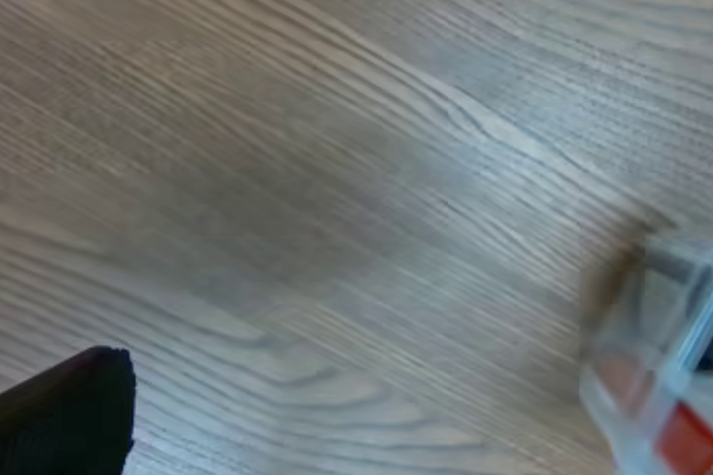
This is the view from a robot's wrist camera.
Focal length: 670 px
### Estimate how far the container at column 701, row 270 sits to the left or right of the gripper tips. Report lengths in cm. Round it. Number only. Use signs: + is right.
14

### By how much should the gripper move forward to bring its tips level with the container at column 701, row 270? Report lengths in cm. Round it. Number only.
24

